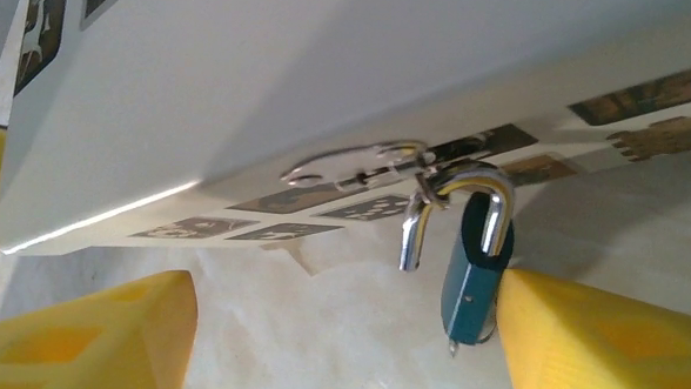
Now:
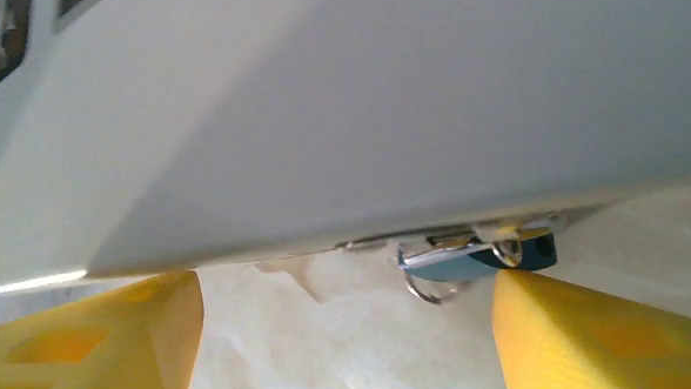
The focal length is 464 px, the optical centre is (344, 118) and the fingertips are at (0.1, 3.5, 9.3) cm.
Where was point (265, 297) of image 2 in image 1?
[264, 273]
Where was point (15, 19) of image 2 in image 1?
[50, 21]
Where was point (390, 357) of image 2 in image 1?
[370, 321]
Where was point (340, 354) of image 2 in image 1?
[327, 320]
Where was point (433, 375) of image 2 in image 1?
[407, 335]
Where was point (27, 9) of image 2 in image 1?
[62, 12]
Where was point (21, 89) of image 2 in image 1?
[54, 80]
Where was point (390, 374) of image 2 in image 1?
[370, 336]
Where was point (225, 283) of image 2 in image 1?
[230, 263]
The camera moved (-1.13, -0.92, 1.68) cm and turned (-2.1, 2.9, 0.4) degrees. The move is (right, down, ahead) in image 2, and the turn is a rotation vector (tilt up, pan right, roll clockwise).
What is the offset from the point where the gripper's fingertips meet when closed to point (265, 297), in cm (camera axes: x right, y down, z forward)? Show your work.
Match in image 1: (264, 273)
Lens distortion: small
Without the rotation = (264, 273) rotated by (2.1, -2.9, -0.4) degrees = (242, 256)
Parallax in y = 256 - 297 = -41 px
Pixels from centre = 256 - 118 = 138 px
Depth = (focal length * move down - pixels from centre * move ahead) / parallax = (464 * (-0.92) - 138 * 1.68) / (-41) = (-426.88 - 231.84) / (-41) = -658.72 / (-41) = 16.1 cm
Right of the camera = (x - centre x) * depth / focal length = (265 - 344) * 16.1 / 464 = -2.7 cm
Down from the camera = (y - centre y) * depth / focal length = (297 - 118) * 16.1 / 464 = 6.2 cm
From the fingertips = (right, down, depth) - fingertips = (-2.7, 6.2, 16.1) - (0.1, 3.5, 9.3) = (-2.8, 2.7, 6.8) cm
If I closed now, would that point be between the fingertips? no
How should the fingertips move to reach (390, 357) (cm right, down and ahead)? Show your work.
Match in image 1: (370, 321)
Lens distortion: small
Without the rotation = (370, 321) rotated by (2.1, -2.9, -0.4) degrees = (348, 301)
Parallax in y = 301 - 357 = -56 px
Pixels from centre = 301 - 118 = 183 px
Depth = (focal length * move down - pixels from centre * move ahead) / parallax = (464 * (-0.92) - 183 * 1.68) / (-56) = (-426.88 - 307.44) / (-56) = -734.32 / (-56) = 13.1 cm
Right of the camera = (x - centre x) * depth / focal length = (390 - 344) * 13.1 / 464 = 1.3 cm
Down from the camera = (y - centre y) * depth / focal length = (357 - 118) * 13.1 / 464 = 6.7 cm
From the fingertips = (right, down, depth) - fingertips = (1.3, 6.7, 13.1) - (0.1, 3.5, 9.3) = (1.2, 3.2, 3.8) cm
If I closed now, would that point be between the fingertips? no
